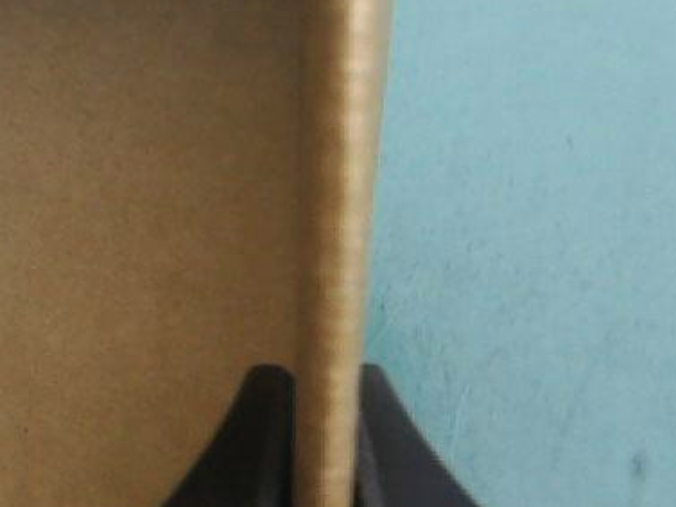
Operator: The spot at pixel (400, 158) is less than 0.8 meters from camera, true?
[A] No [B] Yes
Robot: [B] Yes
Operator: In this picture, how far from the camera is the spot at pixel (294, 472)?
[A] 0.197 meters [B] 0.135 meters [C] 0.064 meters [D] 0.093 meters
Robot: [D] 0.093 meters
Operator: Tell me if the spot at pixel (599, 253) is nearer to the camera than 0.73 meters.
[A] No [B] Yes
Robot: [B] Yes
